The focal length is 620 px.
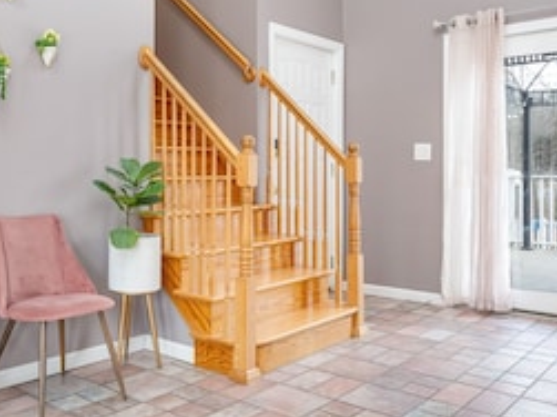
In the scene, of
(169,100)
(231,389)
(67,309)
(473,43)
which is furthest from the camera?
(473,43)

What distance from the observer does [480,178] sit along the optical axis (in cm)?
478

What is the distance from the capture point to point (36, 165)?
3.06 m

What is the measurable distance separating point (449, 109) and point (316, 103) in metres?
1.06

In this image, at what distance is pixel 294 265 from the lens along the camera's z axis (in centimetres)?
441

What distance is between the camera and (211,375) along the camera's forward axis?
3.25 metres

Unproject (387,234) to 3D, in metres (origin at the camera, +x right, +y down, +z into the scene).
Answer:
(0.88, 0.21, 5.42)

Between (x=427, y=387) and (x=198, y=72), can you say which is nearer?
(x=427, y=387)

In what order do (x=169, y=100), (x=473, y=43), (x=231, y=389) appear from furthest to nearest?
1. (x=473, y=43)
2. (x=169, y=100)
3. (x=231, y=389)

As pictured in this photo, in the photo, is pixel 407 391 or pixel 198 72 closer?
pixel 407 391

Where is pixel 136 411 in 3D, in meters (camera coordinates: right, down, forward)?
(-0.64, 0.90, 2.72)

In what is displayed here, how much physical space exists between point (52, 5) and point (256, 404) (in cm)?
223

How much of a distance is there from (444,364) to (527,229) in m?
1.77

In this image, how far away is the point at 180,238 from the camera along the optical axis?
3.51 m

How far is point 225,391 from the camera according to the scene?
3.03 m

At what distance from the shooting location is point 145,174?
3179 mm

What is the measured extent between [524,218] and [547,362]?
1.48 metres

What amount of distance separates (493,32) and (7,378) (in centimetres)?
397

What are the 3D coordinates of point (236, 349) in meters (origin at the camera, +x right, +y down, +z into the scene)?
(-0.23, 0.72, 3.19)

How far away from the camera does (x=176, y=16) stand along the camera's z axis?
16.0ft

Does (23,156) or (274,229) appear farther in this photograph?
(274,229)

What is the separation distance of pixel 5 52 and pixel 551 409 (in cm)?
305

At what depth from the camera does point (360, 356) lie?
12.1 feet
